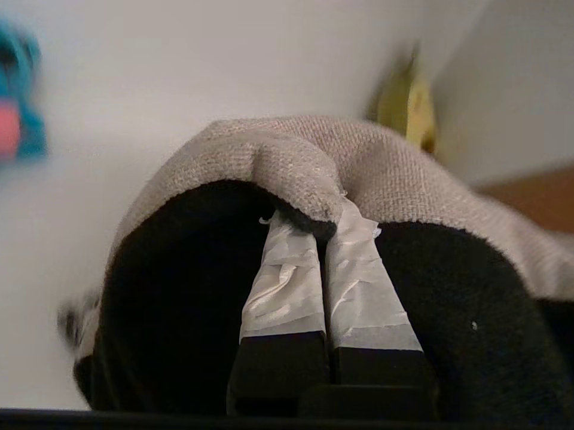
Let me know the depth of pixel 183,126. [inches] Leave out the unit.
23.6

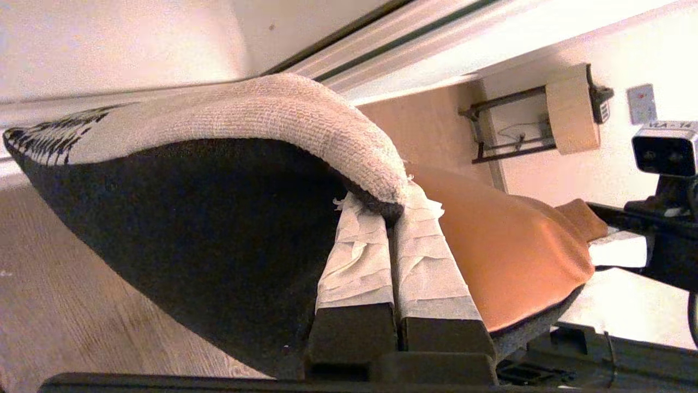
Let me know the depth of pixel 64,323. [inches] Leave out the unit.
18.9

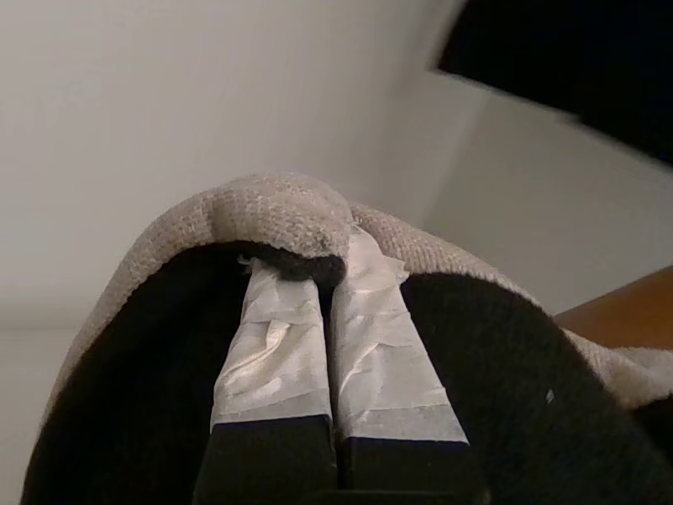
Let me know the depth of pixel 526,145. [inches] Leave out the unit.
25.1

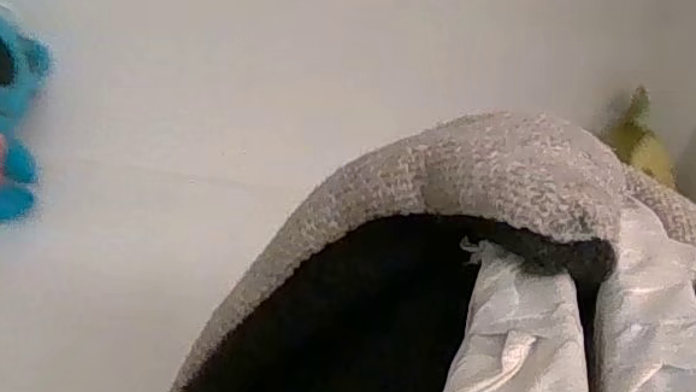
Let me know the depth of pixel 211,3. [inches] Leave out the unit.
26.5

